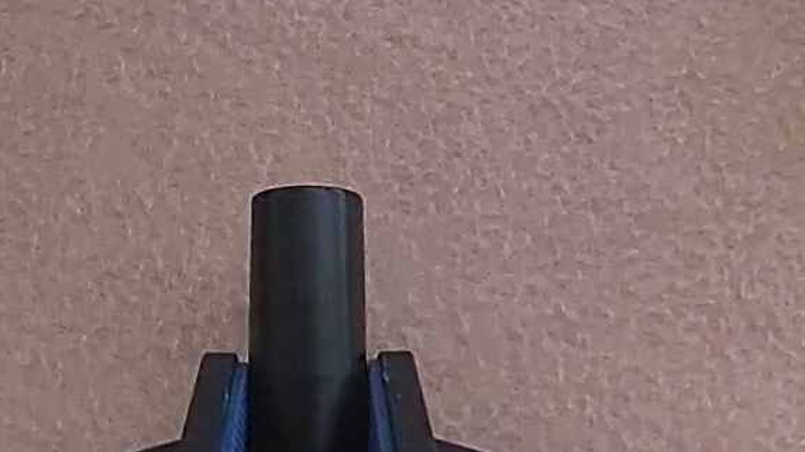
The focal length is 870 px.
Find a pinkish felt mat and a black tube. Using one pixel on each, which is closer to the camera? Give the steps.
Pinkish felt mat: pixel (582, 52), depth ≈ 16.7 cm
Black tube: pixel (303, 347), depth ≈ 11.9 cm
Comparison: 11.9 < 16.7
Answer: black tube
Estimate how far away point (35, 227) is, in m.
0.162
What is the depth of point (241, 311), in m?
0.154
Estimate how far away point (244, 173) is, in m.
0.163
